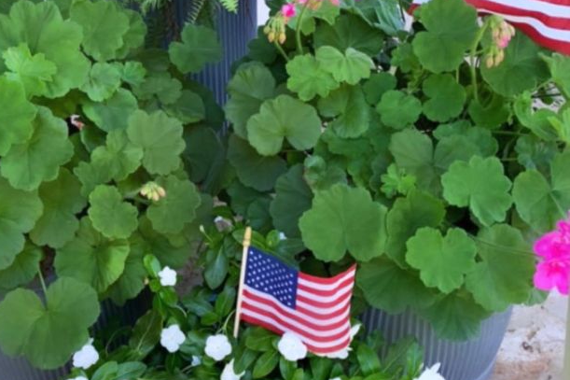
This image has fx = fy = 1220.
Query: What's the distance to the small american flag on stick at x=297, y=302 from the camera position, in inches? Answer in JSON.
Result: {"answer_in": 58.5}
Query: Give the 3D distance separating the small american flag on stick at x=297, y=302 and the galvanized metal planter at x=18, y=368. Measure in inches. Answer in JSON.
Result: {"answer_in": 18.7}
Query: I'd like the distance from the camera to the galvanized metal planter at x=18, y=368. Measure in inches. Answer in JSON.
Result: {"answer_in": 68.7}
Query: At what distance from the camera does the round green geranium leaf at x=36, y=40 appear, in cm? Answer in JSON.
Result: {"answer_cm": 155.4}
